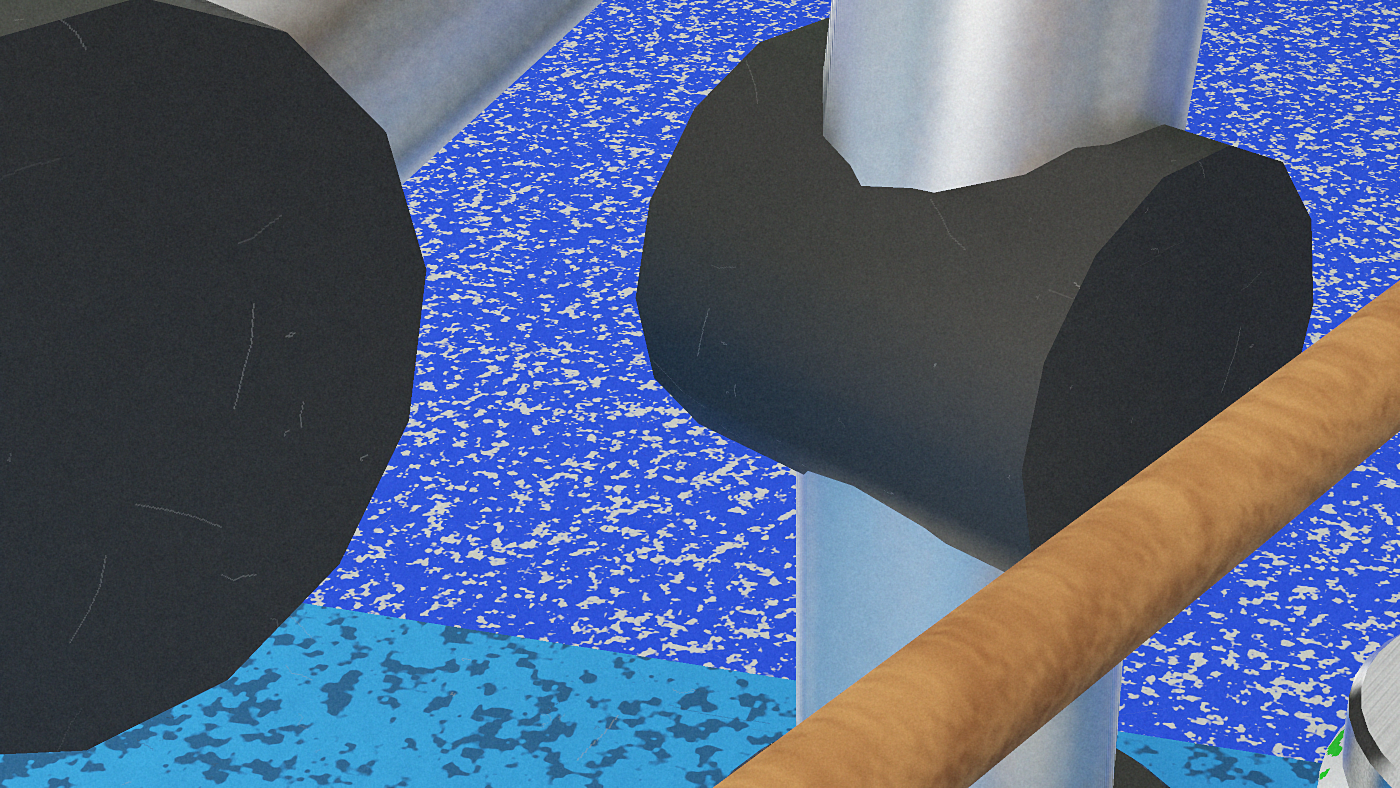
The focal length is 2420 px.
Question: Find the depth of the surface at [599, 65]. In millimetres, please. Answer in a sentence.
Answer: Along the camera's viewing axis, the surface at [599, 65] is 3101 mm out.

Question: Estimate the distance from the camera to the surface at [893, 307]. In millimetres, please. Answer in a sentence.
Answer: The surface at [893, 307] lies at roughly 453 mm from the camera.

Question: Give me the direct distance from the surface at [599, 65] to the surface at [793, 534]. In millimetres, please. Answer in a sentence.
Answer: As the crow flies, the surface at [599, 65] to the surface at [793, 534] is 1155 mm.

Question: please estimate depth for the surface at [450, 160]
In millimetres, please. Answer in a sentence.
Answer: The camera sees the surface at [450, 160] at a depth of 2840 mm.

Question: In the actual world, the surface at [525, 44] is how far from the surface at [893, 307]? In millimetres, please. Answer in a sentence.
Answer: A straight line from the surface at [525, 44] to the surface at [893, 307] would be 132 mm long.

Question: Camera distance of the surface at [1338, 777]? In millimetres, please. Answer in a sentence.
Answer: Along the camera's viewing axis, the surface at [1338, 777] is 445 mm out.

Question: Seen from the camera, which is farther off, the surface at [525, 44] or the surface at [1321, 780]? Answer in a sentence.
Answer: Measured from the camera, the farther of the surface at [525, 44] and the surface at [1321, 780] is the surface at [1321, 780].

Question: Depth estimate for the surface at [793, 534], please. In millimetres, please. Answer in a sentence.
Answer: The photo places the surface at [793, 534] at a depth of 2104 mm.

